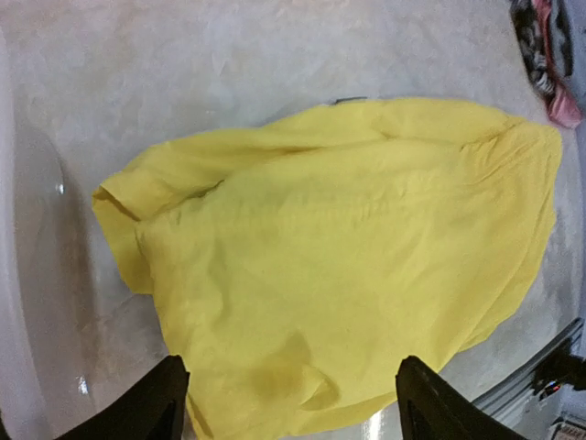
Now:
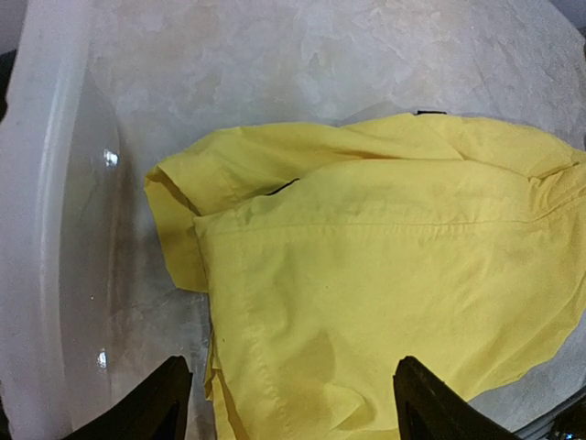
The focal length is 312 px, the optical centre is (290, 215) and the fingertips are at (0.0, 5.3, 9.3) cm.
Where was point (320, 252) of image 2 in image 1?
[250, 243]
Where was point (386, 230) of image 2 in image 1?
[315, 216]
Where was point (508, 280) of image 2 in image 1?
[456, 244]
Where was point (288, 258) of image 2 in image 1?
[222, 251]
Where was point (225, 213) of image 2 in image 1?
[158, 217]
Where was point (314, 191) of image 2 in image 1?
[239, 189]
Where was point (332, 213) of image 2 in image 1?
[256, 207]
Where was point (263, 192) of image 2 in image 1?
[193, 196]
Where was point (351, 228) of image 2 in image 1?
[277, 219]
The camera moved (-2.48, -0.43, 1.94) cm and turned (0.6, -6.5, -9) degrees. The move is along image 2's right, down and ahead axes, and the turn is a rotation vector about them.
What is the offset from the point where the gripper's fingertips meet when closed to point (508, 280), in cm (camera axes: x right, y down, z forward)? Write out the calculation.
Same point in image 1: (456, 244)
Lens distortion: too large to triangulate
Estimated depth ≈ 22.5 cm
Right of the camera ≈ 19.2 cm
Down from the camera ≈ 5.7 cm
From the fingertips = (right, down, depth) - fingertips = (19.2, 5.7, 22.5) - (0.0, 5.3, 9.3) = (19.2, 0.4, 13.2) cm
Between the fingers? no
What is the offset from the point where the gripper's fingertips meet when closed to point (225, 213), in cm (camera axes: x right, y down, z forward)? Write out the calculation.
Same point in image 1: (158, 217)
Lens distortion: too large to triangulate
Estimated depth ≈ 15.2 cm
Right of the camera = (x - centre x) * depth / focal length = (225 - 290) * 15.2 / 312 = -3.2 cm
Down from the camera = (y - centre y) * depth / focal length = (213 - 215) * 15.2 / 312 = -0.1 cm
From the fingertips = (right, down, depth) - fingertips = (-3.2, -0.1, 15.2) - (0.0, 5.3, 9.3) = (-3.2, -5.4, 5.9) cm
Between the fingers? no
